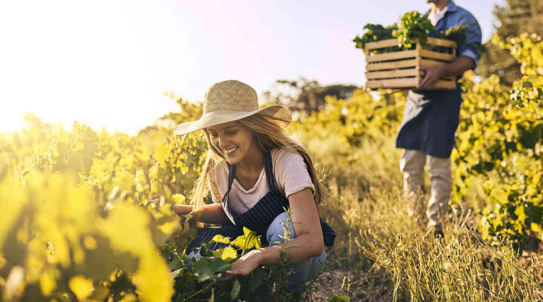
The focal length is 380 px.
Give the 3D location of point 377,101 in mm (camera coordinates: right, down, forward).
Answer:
(2029, -937, 7258)

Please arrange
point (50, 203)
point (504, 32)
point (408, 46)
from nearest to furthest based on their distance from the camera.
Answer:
point (50, 203), point (408, 46), point (504, 32)

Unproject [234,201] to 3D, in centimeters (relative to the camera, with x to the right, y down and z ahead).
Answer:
(-20, 28, 208)

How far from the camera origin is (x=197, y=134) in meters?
2.99

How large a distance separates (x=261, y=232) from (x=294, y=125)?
6767mm

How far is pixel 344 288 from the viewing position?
245cm

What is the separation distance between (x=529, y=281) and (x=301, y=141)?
1407 mm

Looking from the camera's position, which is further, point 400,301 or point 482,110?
point 482,110

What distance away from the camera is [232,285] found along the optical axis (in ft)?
3.98

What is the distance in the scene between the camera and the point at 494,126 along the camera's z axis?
3.09m

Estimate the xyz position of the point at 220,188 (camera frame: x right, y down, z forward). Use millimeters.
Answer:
(-285, 208, 2111)

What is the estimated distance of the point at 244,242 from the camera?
53.1 inches

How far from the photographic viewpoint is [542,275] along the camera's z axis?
6.36ft

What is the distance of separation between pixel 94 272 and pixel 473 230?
5.01 feet

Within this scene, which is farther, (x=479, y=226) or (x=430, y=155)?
(x=430, y=155)

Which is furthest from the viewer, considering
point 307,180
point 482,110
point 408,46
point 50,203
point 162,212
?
point 482,110

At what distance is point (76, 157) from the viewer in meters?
1.47

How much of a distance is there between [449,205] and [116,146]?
9.33ft

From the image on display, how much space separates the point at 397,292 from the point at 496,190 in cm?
100

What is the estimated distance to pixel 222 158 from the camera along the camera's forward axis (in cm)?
205

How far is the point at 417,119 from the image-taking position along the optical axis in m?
3.15

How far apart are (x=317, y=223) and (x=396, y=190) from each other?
2584 millimetres

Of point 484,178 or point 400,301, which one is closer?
point 400,301
